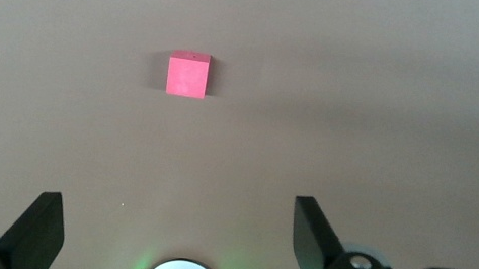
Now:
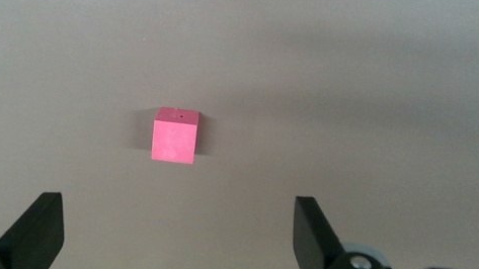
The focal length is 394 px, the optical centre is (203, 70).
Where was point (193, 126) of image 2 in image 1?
[205, 64]
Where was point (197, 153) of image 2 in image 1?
[208, 92]
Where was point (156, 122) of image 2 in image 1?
[172, 59]
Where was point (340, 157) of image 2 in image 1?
[339, 102]
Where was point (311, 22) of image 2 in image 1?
out of view
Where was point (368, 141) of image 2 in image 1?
[365, 87]
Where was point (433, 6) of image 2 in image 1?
out of view
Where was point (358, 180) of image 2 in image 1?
[356, 124]
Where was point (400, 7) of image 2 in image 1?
out of view
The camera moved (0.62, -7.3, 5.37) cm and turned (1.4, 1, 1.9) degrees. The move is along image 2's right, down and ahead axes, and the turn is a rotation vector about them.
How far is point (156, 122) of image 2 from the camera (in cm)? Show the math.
Same point in image 1: (172, 59)
Lens distortion: small
Corrected for the turn = (172, 59) rotated by (-1.4, -1, -1.9) degrees = (165, 70)
Shift in y = 70 − 122 = -52 px
Pixels from centre = 70 − 70 = 0 px
Depth = (focal length × move down − pixels from centre × move ahead) ÷ shift = (394 × (-7.3) − 0 × 5.37) ÷ (-52) = (-2876.2 − 0) ÷ (-52) = -2876.2 ÷ (-52) = 55.3 cm
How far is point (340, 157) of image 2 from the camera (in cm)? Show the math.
Same point in image 1: (339, 102)
Lens distortion: small
Corrected for the turn = (339, 102) rotated by (-1.4, -1, -1.9) degrees = (333, 107)
Shift in y = 107 − 157 = -50 px
Pixels from centre = 107 − 70 = 37 px
Depth = (focal length × move down − pixels from centre × move ahead) ÷ shift = (394 × (-7.3) − 37 × 5.37) ÷ (-50) = (-2876.2 − 198.69) ÷ (-50) = -3074.89 ÷ (-50) = 61.5 cm
